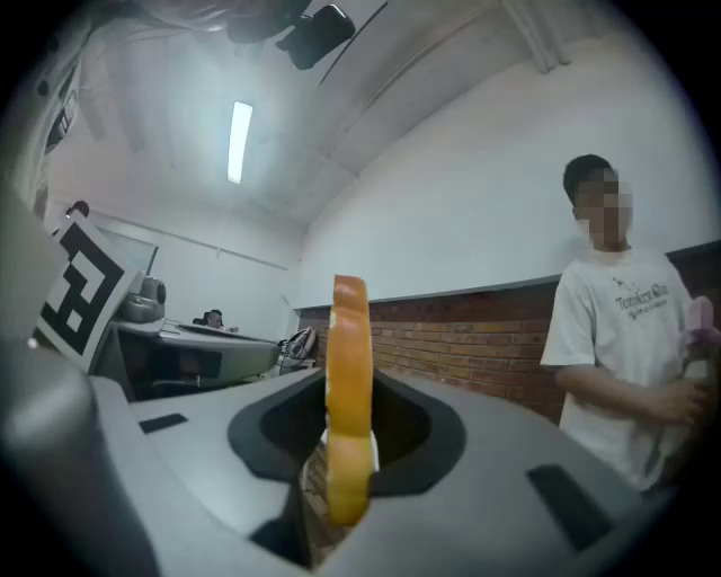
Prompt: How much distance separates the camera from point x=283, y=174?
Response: 203.8 cm, roughly.

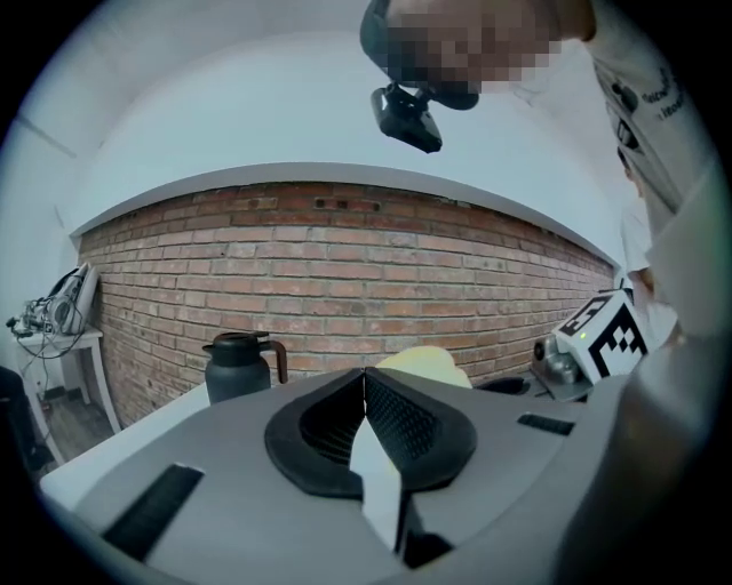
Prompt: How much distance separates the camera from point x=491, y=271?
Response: 60.6 cm, roughly.

